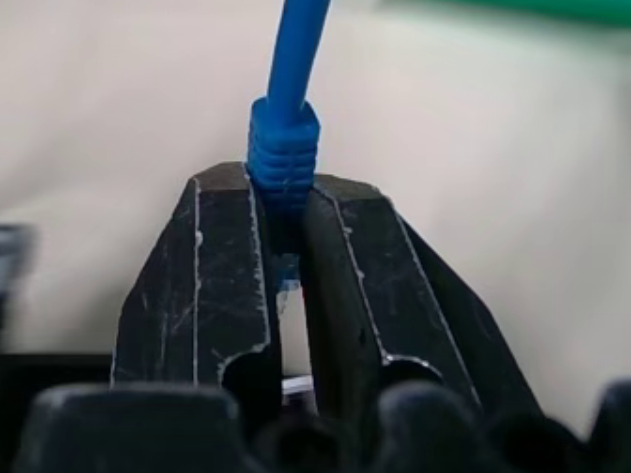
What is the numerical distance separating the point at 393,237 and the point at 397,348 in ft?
0.058

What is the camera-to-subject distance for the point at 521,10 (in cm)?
25.9

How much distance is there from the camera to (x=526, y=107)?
225 millimetres

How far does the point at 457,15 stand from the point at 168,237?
0.203 meters

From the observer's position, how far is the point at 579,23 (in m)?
0.251

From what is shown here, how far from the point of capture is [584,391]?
0.162 m

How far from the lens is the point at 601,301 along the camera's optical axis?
17.7 cm

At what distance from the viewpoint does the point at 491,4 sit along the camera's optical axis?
0.864ft

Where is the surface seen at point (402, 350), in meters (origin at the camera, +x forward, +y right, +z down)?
(0.069, 0.008, 0.010)

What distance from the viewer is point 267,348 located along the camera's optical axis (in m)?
0.067

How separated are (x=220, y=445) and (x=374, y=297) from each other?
0.024 meters

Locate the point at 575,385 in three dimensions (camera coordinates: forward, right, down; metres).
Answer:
(0.162, 0.053, 0.030)

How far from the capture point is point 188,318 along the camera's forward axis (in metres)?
0.070

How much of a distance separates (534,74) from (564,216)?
0.061m

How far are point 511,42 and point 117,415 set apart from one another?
0.721 feet

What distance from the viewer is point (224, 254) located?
0.258 feet

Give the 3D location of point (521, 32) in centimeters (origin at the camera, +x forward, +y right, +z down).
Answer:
(25.1, 6.8, -6.8)
